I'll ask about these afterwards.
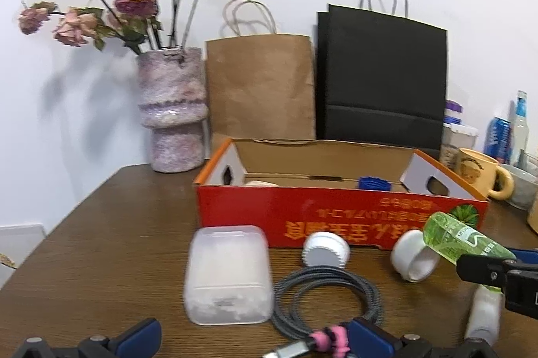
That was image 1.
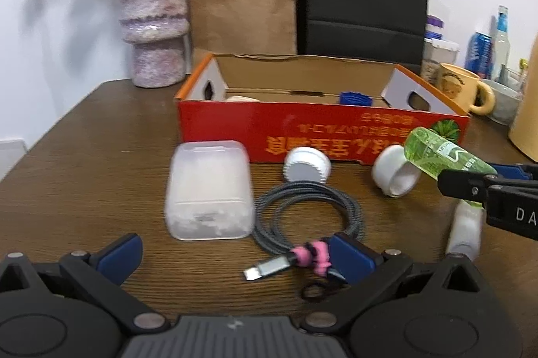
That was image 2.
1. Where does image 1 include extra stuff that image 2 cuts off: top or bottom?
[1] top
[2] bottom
[1]
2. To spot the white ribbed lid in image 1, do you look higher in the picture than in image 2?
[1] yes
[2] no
[2]
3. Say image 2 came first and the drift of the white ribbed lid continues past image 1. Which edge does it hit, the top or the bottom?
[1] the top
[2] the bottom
[2]
